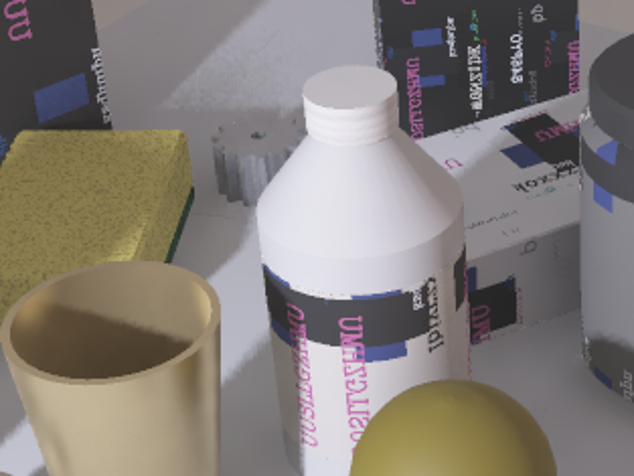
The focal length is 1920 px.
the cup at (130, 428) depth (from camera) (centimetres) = 58.8
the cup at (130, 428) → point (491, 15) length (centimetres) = 32.2
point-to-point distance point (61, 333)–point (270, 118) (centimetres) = 23.8
